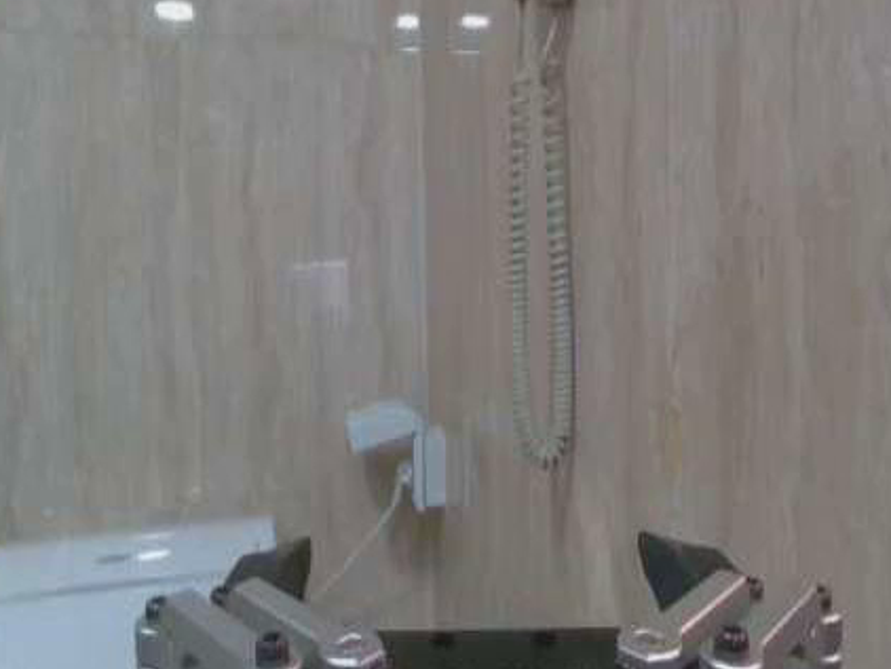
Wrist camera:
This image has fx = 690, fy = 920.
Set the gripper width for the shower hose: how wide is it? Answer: Around 0.048 m across.
